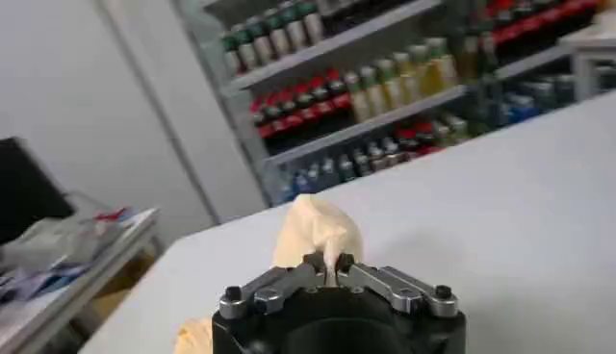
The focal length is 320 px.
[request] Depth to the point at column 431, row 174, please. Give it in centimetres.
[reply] The point at column 431, row 174 sits about 53.5 cm away.
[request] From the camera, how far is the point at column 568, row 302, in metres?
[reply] 0.250 m, roughly.
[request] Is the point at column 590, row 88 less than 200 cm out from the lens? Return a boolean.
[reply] True
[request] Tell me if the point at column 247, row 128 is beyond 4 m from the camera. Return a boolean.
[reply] False
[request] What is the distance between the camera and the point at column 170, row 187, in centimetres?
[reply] Depth: 216.9 cm.
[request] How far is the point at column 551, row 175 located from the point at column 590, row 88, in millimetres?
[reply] approx 953 mm
